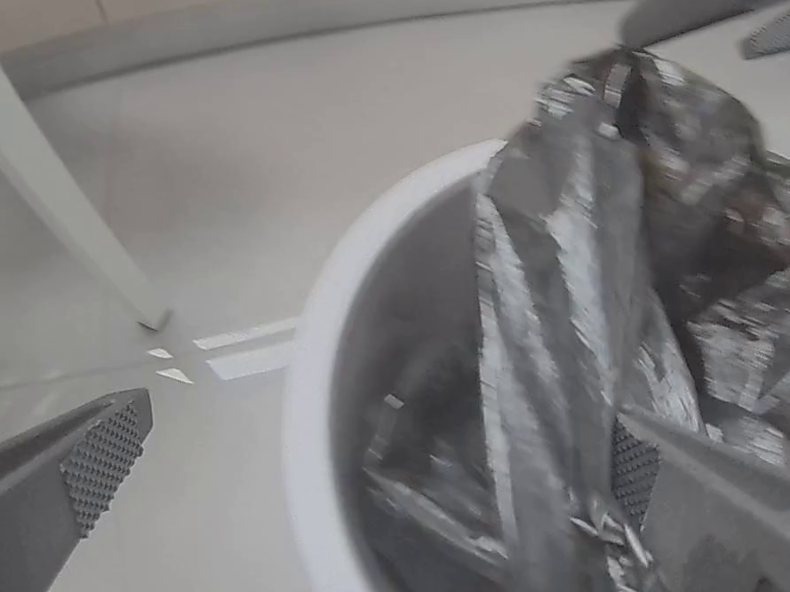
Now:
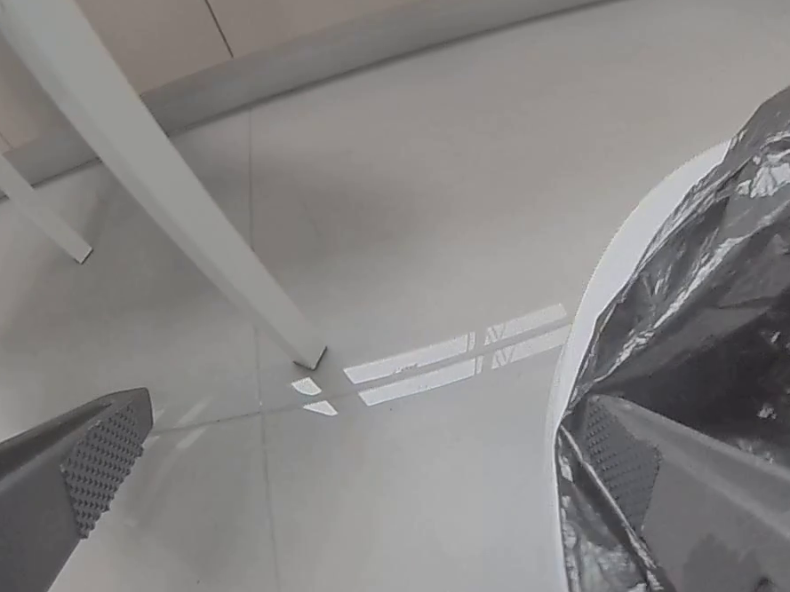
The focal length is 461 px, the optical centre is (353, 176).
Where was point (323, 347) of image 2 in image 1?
[166, 310]
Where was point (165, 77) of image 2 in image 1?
[38, 36]
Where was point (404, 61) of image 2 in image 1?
[276, 45]
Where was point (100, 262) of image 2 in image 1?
out of view
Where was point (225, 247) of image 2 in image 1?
[67, 203]
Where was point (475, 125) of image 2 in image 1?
[332, 112]
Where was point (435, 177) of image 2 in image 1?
[288, 157]
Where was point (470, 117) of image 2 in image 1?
[329, 104]
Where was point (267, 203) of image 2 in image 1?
[126, 170]
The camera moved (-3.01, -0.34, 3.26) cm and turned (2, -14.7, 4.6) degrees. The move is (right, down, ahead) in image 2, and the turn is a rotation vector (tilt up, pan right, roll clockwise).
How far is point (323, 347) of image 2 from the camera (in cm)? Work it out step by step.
In image 1: (166, 310)
Lens distortion: too large to triangulate
Depth by eye ~ 39.1 cm
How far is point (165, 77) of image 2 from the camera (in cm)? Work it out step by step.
In image 1: (38, 36)
Lens distortion: too large to triangulate
Depth by eye ~ 58.4 cm
